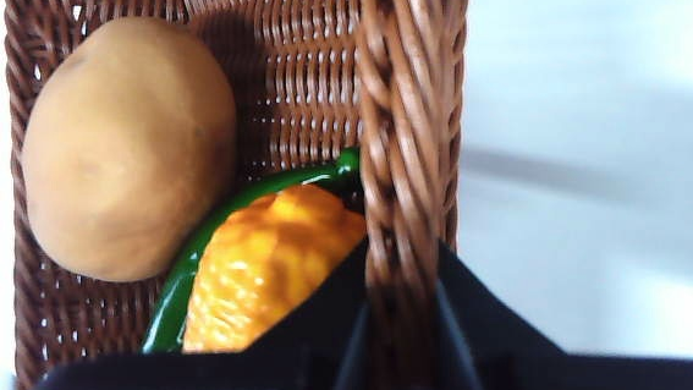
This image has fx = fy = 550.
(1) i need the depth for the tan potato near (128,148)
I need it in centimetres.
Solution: 16.6
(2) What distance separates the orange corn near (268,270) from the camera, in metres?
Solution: 0.138
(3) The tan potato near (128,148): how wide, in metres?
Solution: 0.064
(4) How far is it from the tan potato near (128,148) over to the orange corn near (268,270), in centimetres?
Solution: 6.4
